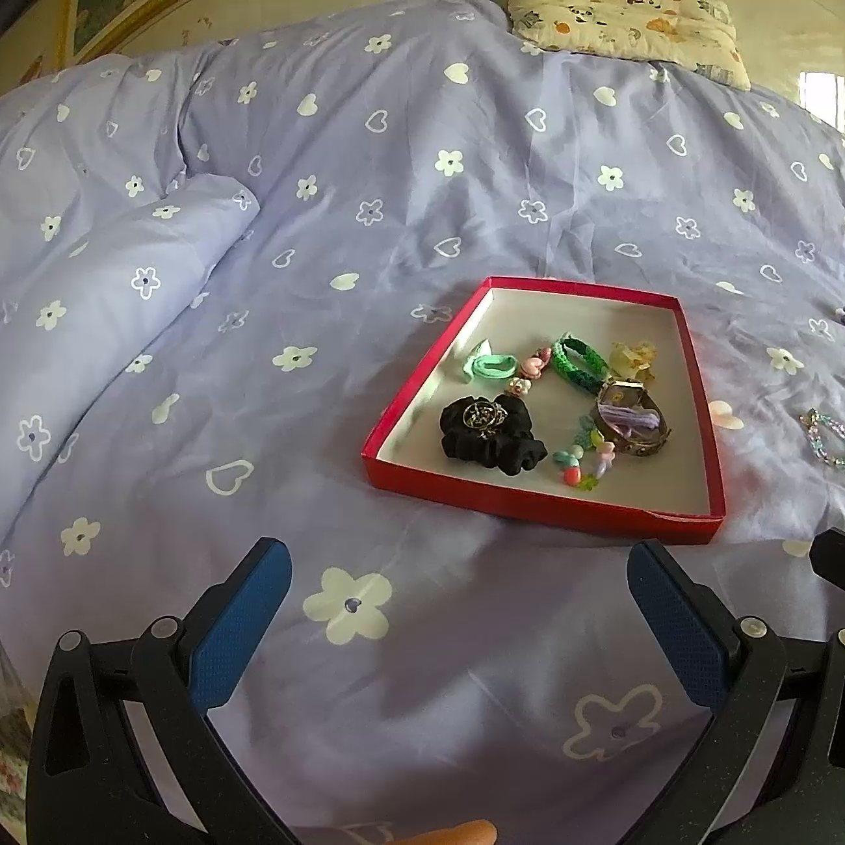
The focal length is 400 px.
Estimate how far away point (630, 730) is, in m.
0.12
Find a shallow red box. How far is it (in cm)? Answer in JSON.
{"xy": [400, 447], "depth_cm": 26.8}
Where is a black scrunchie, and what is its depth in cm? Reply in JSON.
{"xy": [509, 447], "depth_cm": 23.0}
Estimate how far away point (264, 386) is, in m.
0.33
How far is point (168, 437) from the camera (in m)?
0.28
